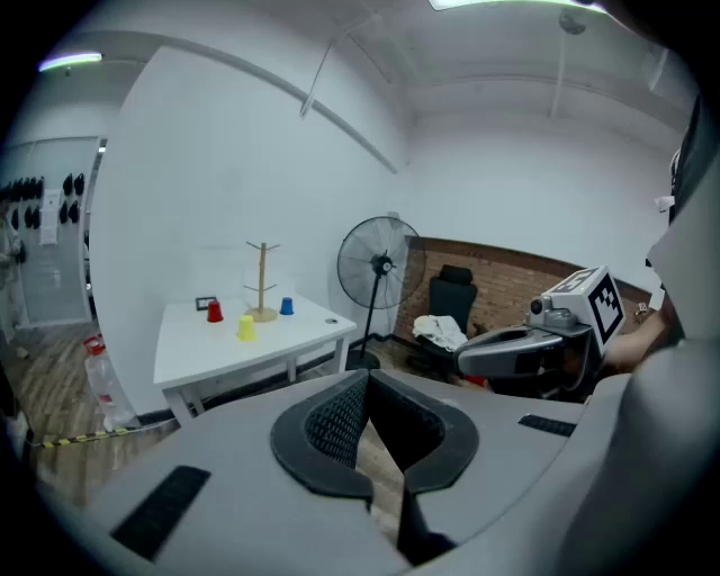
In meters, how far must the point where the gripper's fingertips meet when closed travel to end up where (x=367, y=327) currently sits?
1.569

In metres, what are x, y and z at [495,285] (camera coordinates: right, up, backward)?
(1.410, 0.030, -1.551)

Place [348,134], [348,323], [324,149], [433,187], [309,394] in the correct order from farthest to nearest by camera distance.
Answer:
1. [433,187]
2. [348,134]
3. [324,149]
4. [348,323]
5. [309,394]

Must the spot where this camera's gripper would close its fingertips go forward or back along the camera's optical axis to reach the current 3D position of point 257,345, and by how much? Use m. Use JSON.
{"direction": "forward", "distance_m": 0.409}

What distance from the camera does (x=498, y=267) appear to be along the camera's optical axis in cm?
151.3

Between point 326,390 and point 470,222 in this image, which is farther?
point 470,222

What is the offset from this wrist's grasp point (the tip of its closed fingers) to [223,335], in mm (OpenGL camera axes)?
(-524, -123, -401)

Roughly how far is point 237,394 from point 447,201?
259.9cm

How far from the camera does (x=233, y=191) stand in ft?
2.347

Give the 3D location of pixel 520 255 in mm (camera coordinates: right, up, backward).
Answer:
(1610, 330, -1365)

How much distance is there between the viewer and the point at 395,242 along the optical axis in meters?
1.442

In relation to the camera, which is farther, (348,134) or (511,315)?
(511,315)

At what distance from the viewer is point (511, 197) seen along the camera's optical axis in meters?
1.251

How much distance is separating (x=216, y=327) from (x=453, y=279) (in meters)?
1.896

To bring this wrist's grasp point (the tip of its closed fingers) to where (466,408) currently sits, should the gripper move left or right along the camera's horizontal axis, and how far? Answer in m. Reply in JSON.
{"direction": "right", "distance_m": 0.033}

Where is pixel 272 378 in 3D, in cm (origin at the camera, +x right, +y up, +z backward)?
(-72.2, -72.3, -116.8)

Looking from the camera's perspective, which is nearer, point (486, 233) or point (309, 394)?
point (309, 394)

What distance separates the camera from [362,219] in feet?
5.201

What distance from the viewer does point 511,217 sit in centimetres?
128.9

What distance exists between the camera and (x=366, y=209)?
1.577 metres

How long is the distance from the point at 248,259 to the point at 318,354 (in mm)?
1054

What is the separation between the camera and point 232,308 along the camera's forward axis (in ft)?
2.406

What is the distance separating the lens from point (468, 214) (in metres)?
1.538

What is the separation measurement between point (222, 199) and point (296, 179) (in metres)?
0.490

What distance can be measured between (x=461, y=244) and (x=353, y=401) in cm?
205.8

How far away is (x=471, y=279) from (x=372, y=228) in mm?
1162

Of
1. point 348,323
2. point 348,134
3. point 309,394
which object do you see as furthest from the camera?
point 348,134
